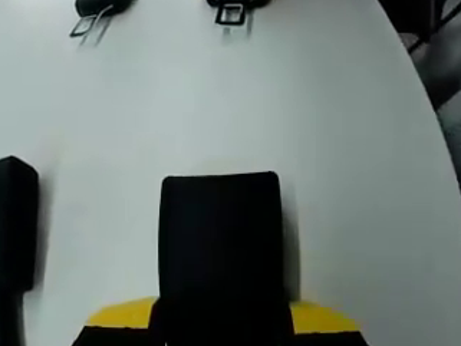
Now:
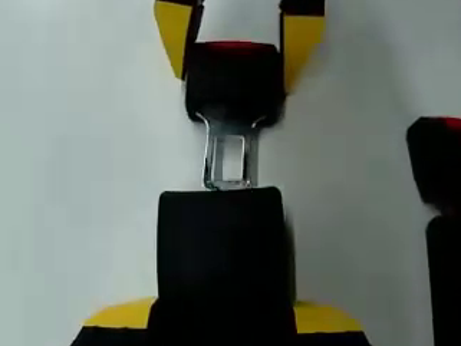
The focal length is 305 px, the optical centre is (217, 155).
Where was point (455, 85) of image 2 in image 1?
[295, 51]
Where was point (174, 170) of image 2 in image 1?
[11, 145]
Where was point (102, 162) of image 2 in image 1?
out of view
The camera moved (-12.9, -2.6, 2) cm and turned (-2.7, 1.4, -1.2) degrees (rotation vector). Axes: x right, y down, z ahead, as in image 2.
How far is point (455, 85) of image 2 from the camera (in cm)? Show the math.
Match in image 1: (295, 51)
Lens distortion: too large to triangulate
Estimated depth ≈ 17.3 cm
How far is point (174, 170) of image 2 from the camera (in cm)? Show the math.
Match in image 1: (11, 145)
Lens distortion: too large to triangulate
Estimated depth ≈ 15.9 cm
